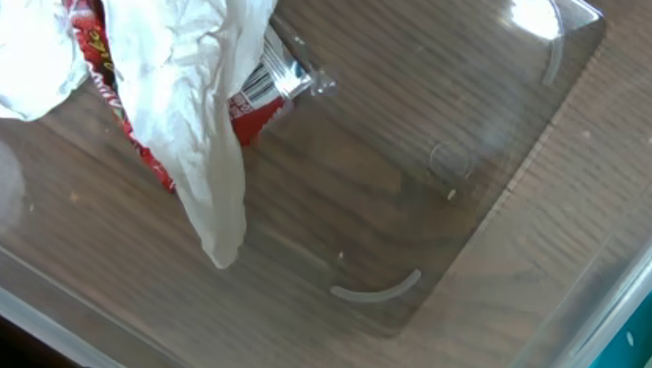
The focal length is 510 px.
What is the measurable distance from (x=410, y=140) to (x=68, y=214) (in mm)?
151

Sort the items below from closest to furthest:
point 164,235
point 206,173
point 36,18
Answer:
1. point 206,173
2. point 36,18
3. point 164,235

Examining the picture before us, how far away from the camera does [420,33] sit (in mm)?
202

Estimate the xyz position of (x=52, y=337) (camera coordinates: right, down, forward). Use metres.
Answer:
(-0.124, 0.070, 0.234)

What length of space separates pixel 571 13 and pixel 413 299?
13.0cm

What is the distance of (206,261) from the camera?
0.728 ft

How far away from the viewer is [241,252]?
21.9 centimetres

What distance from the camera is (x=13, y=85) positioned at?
0.204 metres

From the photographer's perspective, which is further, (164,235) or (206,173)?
(164,235)

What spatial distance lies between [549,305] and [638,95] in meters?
0.092

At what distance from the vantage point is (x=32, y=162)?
0.226 metres

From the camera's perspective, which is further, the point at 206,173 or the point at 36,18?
the point at 36,18

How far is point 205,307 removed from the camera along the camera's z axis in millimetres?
224

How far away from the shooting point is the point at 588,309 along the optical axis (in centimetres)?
20.5

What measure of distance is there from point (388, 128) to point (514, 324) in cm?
9.9

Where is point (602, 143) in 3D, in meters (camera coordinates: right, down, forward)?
(0.111, -0.016, 0.199)

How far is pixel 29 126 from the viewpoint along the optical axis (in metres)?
0.224

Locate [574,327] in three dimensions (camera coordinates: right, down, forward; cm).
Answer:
(10.5, 6.1, 20.7)

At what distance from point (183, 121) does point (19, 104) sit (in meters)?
0.085

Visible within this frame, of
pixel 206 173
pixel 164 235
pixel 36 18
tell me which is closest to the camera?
pixel 206 173

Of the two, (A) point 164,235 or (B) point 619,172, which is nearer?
(B) point 619,172

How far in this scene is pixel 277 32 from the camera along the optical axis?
0.682 feet

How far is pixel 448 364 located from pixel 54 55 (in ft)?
0.659
